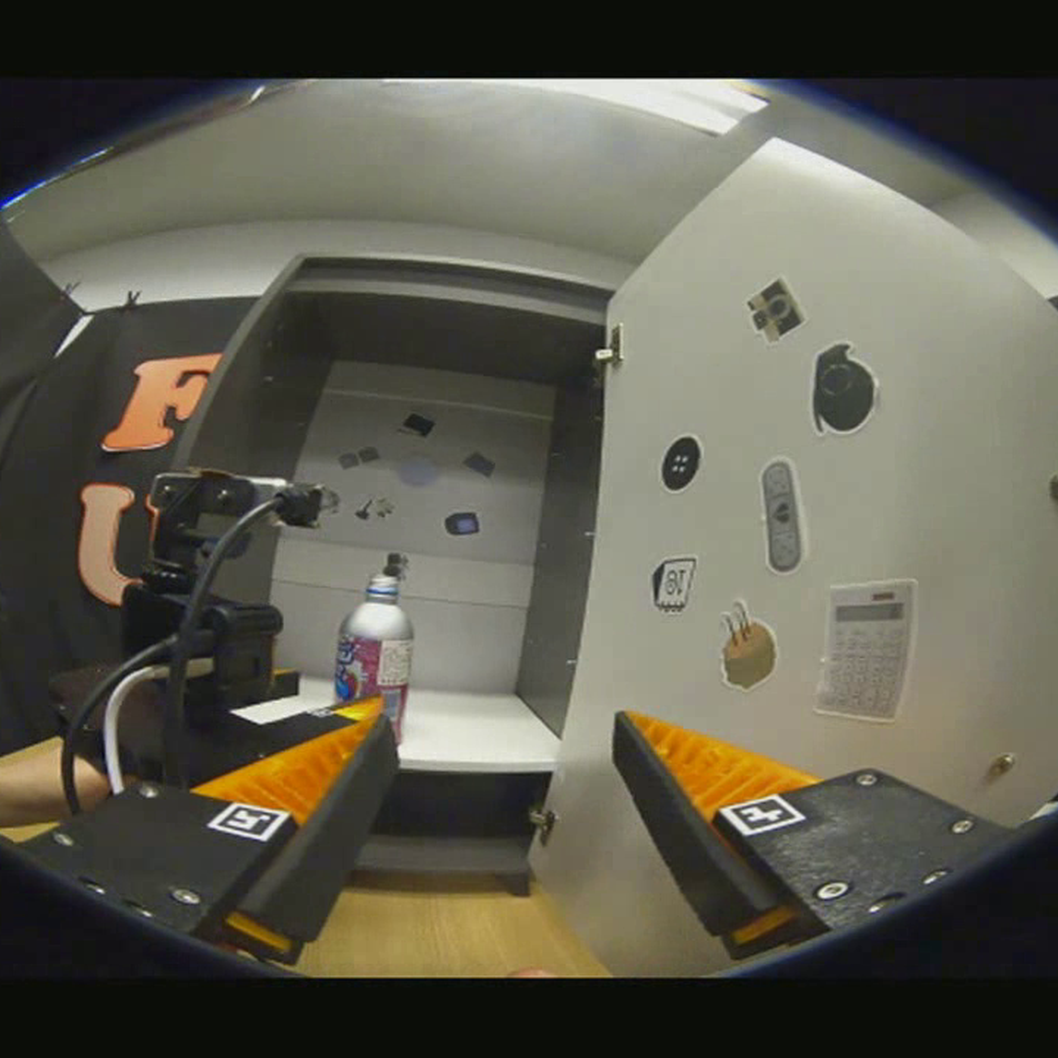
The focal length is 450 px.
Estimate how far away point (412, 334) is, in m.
0.523
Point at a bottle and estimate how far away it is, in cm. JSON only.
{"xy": [375, 654], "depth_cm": 39.2}
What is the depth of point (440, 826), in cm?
46.9
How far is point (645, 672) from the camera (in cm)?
28.6
